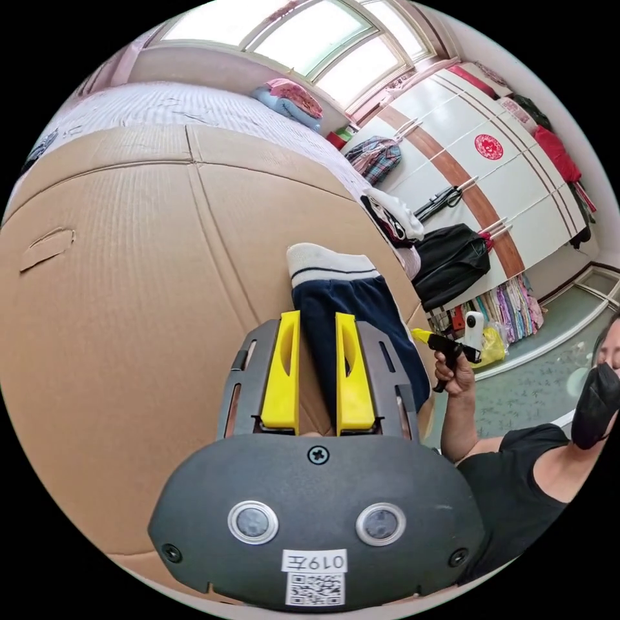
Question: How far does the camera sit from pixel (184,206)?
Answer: 22.8 cm

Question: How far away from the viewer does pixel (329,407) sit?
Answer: 24.5 cm

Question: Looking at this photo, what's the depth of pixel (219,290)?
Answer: 22.5 cm

